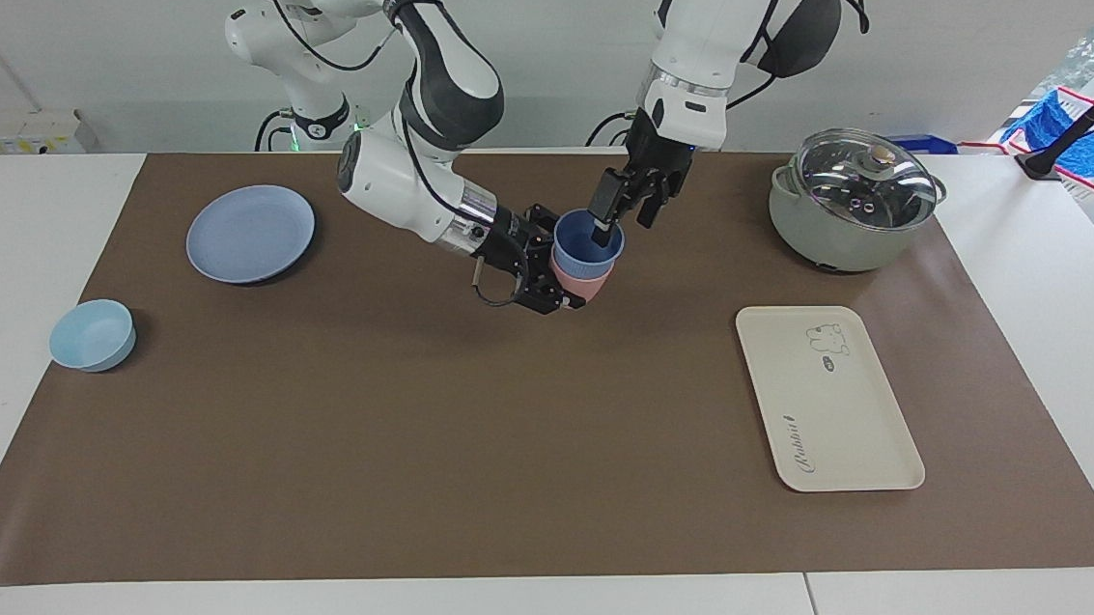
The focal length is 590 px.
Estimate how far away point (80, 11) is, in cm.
160.8
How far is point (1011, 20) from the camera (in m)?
1.760
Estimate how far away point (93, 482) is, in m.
0.843
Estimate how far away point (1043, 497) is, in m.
0.863
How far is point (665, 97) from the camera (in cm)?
58.1
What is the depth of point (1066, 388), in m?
0.967
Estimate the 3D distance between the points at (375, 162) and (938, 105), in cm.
215.6
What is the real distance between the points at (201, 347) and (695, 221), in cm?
90.7
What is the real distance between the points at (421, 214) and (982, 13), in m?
1.960
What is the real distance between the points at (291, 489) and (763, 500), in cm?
67.2
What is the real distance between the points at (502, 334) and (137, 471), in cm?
57.3
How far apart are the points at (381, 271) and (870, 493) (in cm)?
84.2
